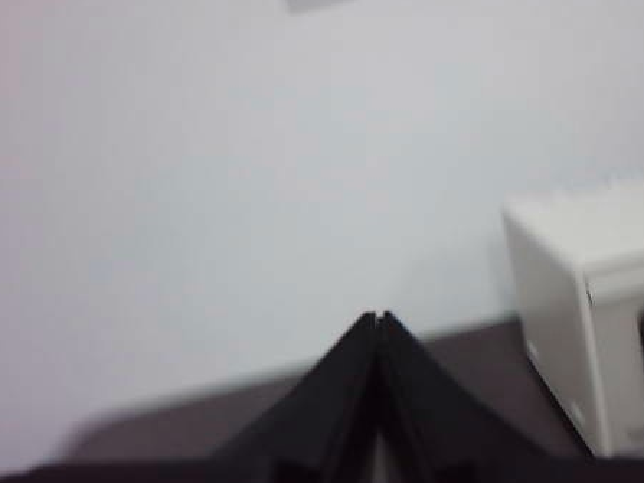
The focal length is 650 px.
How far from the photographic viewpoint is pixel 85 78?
31.59 inches

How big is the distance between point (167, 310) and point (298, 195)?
0.23 metres

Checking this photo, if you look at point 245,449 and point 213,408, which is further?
point 213,408

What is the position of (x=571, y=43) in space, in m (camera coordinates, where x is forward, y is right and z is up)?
(0.778, 0.308, 0.244)

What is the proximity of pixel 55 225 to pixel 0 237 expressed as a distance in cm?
6.8

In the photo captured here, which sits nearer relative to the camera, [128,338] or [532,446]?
[532,446]

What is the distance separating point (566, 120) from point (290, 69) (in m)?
0.35

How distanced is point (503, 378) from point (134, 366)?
0.48m

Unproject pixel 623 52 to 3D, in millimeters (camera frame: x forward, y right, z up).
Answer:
(780, 375, 235)

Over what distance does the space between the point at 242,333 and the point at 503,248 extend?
363 millimetres

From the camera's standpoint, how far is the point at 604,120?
0.81 meters

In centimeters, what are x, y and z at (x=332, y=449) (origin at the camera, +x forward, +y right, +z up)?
(8.3, 0.1, -2.6)

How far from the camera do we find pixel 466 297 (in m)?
0.87

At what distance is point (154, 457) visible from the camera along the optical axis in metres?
0.78

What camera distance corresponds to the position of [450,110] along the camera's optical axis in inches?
31.59

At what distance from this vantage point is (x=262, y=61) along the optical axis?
0.79 metres

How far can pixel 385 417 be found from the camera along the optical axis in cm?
11.2

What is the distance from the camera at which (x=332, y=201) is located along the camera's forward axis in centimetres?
83.6

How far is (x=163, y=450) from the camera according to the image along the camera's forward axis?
31.01 inches

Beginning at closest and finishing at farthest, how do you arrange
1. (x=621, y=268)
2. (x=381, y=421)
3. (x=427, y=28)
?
(x=381, y=421) → (x=621, y=268) → (x=427, y=28)

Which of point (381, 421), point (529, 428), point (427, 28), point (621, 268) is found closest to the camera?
point (381, 421)

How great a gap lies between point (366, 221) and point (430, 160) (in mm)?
113
